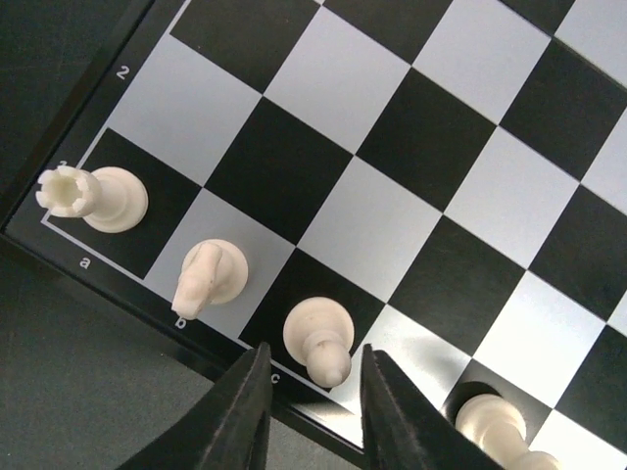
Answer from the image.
How far left/right, up/down and in/out from the fingertips is the white rook at (93, 196)? Measure in meters. Reply in plain English.
Should be 0.049 meters to the left, 0.043 meters up and 0.007 meters forward.

